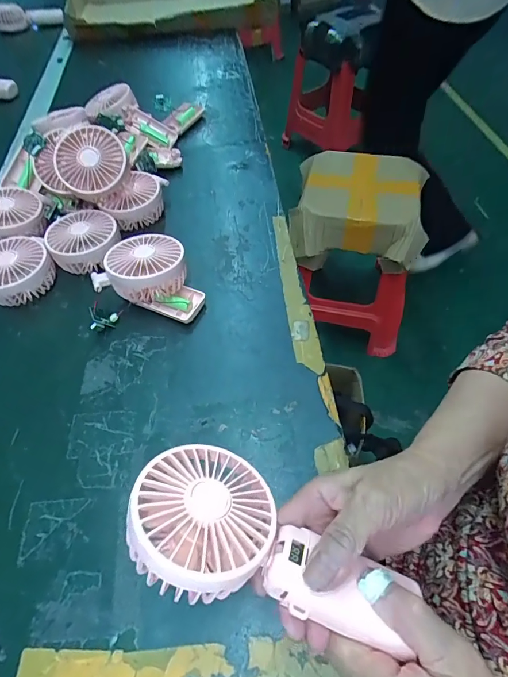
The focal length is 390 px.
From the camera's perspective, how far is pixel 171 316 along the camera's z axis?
44.3 cm

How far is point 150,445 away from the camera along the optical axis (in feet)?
1.201

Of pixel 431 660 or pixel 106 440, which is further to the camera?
pixel 106 440

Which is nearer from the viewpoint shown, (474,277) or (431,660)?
(431,660)

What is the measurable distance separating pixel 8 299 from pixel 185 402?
0.259 metres

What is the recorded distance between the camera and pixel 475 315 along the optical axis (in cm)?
143.4

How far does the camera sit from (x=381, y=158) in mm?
1063

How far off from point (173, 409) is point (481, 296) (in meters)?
1.434

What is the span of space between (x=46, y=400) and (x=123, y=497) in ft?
0.463

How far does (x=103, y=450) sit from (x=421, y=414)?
1.056 metres

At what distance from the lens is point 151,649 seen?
0.280m

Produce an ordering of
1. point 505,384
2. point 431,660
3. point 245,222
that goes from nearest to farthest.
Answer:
1. point 431,660
2. point 505,384
3. point 245,222

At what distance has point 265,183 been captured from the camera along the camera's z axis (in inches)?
23.36

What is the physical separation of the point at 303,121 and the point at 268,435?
1.888 meters

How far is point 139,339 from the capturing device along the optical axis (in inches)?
17.34

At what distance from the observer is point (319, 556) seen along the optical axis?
22.0cm

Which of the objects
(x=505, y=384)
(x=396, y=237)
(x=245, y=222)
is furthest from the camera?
(x=396, y=237)

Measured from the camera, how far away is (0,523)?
1.097ft

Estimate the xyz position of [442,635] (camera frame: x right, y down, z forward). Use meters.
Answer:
(0.095, 0.150, 0.197)

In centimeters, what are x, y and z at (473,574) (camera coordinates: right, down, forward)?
(16.5, 17.8, 29.3)

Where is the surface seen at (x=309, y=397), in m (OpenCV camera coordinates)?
(0.055, 0.058, 0.386)

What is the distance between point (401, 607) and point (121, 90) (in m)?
0.782

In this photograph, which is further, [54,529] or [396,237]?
[396,237]
